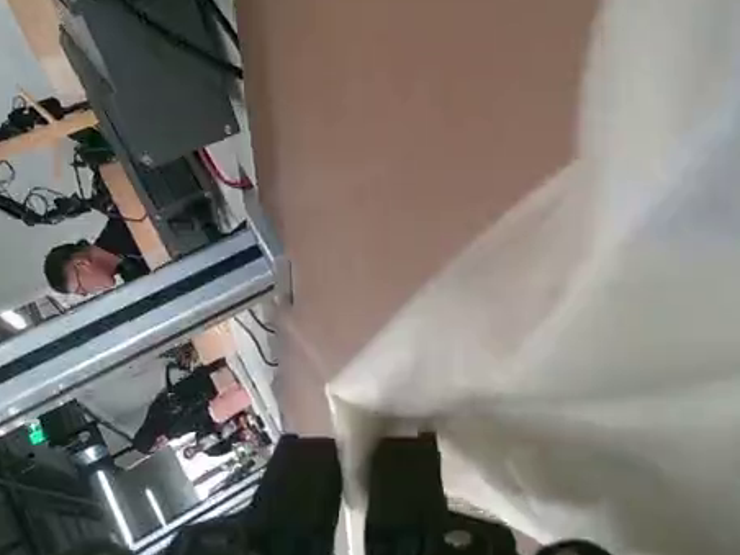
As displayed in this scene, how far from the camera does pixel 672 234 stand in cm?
9.1

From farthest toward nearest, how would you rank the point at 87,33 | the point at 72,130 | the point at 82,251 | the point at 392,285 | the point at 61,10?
the point at 82,251 → the point at 72,130 → the point at 61,10 → the point at 87,33 → the point at 392,285

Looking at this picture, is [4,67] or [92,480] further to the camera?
[92,480]

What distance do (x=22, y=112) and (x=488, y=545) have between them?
131.1 cm

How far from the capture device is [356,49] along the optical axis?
167 mm

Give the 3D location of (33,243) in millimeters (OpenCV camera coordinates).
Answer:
(-2645, -273, 5073)

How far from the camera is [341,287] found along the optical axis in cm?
29.9

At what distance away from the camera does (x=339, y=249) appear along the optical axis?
0.890 feet

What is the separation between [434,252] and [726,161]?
105 mm

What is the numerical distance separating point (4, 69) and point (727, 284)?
424.2 centimetres

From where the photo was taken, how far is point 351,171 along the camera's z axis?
213 mm

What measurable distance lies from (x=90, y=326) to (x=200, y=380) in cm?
275.9

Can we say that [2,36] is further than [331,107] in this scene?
Yes

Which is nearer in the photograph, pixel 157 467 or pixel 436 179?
pixel 436 179

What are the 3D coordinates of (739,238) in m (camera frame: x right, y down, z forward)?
(0.048, -0.005, 0.081)

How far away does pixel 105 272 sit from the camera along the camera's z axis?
2651 mm

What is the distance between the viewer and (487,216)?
143mm

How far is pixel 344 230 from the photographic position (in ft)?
0.831

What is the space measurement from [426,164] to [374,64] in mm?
29

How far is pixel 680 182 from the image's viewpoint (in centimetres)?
8.6

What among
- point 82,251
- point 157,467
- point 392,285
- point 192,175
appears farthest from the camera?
point 157,467

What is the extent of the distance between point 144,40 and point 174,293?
161 mm

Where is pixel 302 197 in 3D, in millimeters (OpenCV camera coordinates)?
(-31, -37, 291)
